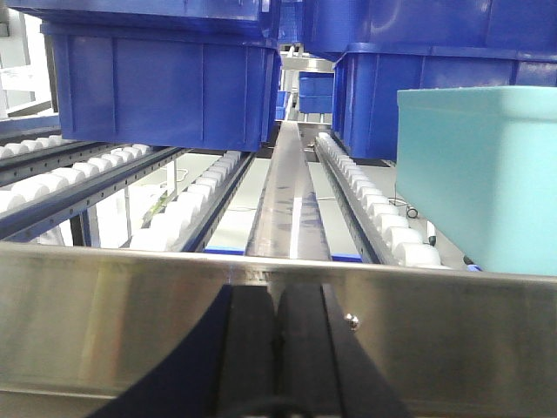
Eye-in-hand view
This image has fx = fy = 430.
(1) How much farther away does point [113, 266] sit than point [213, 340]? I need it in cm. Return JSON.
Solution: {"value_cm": 11}
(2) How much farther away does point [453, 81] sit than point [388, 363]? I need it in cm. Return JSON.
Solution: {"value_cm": 41}
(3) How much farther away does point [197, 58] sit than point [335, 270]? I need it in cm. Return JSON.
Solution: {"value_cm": 44}
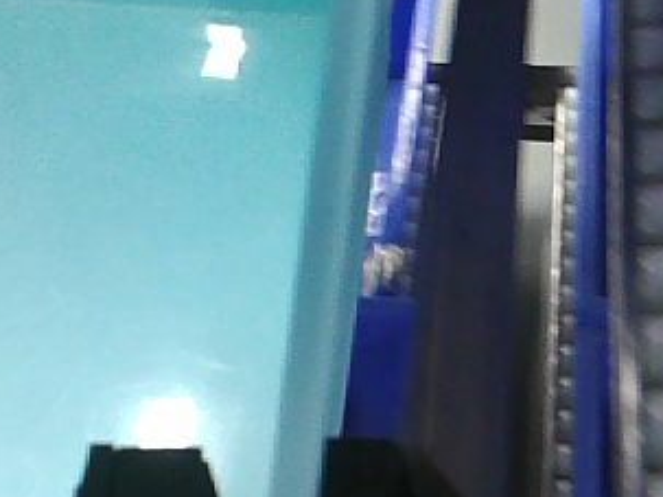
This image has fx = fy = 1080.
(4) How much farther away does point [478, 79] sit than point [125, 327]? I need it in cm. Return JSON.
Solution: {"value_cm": 29}
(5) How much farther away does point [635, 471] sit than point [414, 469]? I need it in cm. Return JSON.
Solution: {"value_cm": 32}
